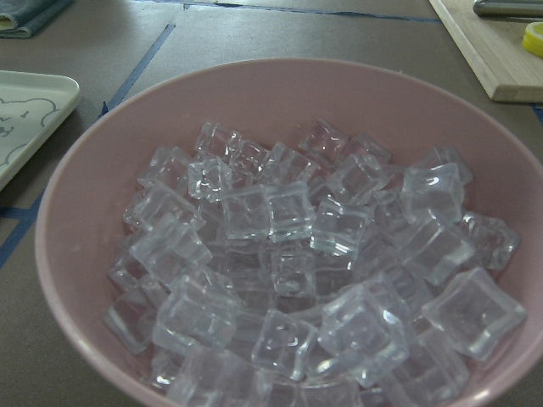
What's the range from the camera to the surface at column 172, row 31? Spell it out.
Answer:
Forty-eight centimetres
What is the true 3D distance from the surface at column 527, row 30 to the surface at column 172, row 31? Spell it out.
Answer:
Forty centimetres
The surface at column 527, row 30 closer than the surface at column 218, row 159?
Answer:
No
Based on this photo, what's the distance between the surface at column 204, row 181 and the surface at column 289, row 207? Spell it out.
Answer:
Five centimetres
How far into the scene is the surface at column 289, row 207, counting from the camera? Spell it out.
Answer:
Nineteen centimetres
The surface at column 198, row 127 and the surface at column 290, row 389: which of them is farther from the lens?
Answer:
The surface at column 198, row 127
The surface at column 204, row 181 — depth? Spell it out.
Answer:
Twenty-one centimetres
